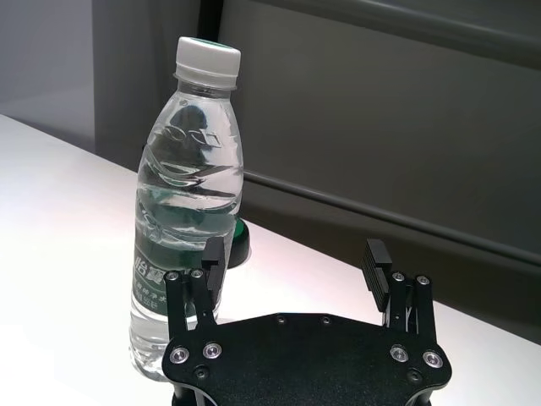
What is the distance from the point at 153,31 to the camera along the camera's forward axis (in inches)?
24.64

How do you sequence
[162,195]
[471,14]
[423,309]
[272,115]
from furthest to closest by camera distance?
1. [272,115]
2. [471,14]
3. [162,195]
4. [423,309]

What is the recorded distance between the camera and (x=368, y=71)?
0.735 m

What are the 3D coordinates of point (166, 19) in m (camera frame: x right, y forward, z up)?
(-0.211, 0.655, 0.372)

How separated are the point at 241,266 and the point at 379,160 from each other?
558 millimetres

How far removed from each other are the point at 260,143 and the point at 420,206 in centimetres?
43.7

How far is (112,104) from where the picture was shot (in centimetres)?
57.1

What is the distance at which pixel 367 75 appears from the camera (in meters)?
0.738

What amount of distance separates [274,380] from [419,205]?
82.5cm

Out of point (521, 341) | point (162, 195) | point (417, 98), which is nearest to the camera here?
point (162, 195)

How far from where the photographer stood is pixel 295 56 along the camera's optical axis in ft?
2.500

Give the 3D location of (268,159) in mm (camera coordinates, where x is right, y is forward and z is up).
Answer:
(-11, 887, 126)

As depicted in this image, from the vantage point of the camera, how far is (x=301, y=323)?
0.365 feet

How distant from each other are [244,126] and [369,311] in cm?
63.2

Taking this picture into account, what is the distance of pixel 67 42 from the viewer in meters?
0.505

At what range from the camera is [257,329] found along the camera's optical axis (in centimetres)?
10.9

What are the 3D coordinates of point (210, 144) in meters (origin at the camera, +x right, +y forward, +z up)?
(-0.031, 0.166, 0.031)

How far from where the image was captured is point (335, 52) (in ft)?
2.417

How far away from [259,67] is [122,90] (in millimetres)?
337

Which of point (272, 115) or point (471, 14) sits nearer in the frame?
point (471, 14)

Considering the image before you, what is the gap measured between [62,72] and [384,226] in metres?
0.780

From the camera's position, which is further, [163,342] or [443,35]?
[443,35]

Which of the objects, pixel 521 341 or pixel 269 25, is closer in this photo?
pixel 521 341
